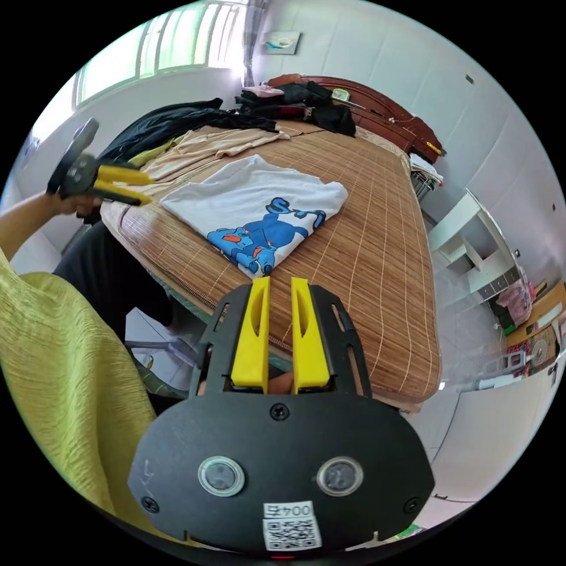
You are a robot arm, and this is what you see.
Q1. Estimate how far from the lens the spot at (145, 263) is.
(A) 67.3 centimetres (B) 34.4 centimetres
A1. B

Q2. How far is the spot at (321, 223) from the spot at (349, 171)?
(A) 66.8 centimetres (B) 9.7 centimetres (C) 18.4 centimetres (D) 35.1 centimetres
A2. A

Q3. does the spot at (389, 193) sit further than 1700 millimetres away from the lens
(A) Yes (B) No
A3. B

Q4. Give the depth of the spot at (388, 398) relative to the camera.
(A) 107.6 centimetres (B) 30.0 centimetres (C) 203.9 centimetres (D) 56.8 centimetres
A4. B

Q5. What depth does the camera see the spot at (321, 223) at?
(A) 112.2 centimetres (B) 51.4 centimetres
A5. B

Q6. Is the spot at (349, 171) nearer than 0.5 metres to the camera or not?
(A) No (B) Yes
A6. A

